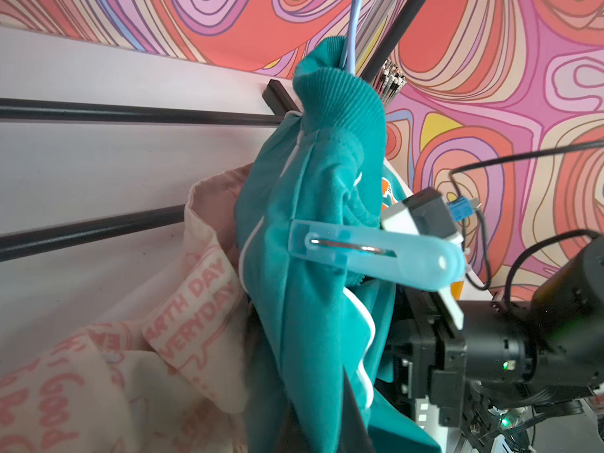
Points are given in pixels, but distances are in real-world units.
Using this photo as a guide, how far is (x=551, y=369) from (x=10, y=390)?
30.4 cm

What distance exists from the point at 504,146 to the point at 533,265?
267 millimetres

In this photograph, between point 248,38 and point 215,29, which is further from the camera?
point 248,38

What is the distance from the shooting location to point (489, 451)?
37.4 centimetres

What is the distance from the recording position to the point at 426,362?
178mm

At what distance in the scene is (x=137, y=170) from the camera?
359 millimetres

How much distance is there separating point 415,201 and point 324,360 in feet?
0.490

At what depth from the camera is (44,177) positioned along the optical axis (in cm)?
30.2

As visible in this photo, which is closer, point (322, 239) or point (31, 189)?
point (322, 239)

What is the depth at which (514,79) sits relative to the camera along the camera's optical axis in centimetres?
55.8

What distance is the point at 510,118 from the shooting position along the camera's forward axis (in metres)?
0.575

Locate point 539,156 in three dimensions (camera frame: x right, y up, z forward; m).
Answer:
(0.510, 0.141, 0.552)

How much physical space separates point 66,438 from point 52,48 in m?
0.499

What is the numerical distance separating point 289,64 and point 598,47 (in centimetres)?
64.5

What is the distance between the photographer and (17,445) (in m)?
0.109

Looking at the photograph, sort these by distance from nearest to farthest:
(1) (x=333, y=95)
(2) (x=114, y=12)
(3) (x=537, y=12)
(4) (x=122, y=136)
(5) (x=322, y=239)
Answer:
(5) (x=322, y=239)
(1) (x=333, y=95)
(4) (x=122, y=136)
(2) (x=114, y=12)
(3) (x=537, y=12)

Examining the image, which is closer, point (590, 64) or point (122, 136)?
point (122, 136)

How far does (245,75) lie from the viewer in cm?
62.6

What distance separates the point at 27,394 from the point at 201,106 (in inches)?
18.11

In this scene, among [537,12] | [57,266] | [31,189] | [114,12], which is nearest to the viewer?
[57,266]

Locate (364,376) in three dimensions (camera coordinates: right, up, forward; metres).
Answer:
(0.028, -0.061, 0.119)

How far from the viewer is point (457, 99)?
25.36 inches

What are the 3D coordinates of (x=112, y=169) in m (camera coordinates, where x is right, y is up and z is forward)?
(-0.227, 0.065, 0.342)
